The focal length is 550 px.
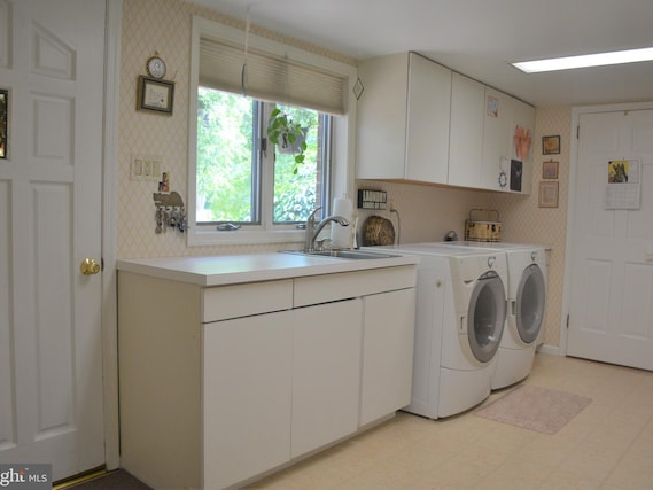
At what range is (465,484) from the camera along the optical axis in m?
2.42

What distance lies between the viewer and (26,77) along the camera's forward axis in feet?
6.99

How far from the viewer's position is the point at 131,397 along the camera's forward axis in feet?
7.88

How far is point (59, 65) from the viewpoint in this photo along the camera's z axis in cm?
222

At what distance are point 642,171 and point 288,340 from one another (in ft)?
11.1

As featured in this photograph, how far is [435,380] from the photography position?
313 centimetres

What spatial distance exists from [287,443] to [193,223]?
113cm

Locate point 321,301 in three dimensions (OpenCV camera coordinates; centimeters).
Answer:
(-2, 26, 252)

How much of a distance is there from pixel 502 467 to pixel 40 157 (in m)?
2.43

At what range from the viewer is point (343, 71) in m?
3.44

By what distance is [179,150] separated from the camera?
2.64 metres

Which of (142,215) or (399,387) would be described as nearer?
(142,215)

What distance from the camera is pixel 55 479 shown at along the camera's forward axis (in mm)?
2301

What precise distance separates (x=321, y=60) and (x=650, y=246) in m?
2.94

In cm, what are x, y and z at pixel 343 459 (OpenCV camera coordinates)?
(8, 102, 262)

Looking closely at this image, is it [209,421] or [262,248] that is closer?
[209,421]

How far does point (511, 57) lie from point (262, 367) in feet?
7.83

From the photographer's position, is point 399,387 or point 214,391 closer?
point 214,391

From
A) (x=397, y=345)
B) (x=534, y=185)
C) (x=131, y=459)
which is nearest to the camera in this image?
(x=131, y=459)

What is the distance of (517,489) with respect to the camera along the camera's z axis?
93.7 inches

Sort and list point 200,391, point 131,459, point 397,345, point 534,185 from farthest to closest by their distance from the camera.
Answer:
point 534,185
point 397,345
point 131,459
point 200,391

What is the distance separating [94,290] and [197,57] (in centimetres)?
120

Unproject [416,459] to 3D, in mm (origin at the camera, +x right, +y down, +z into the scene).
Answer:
(432, 1034, 2647)
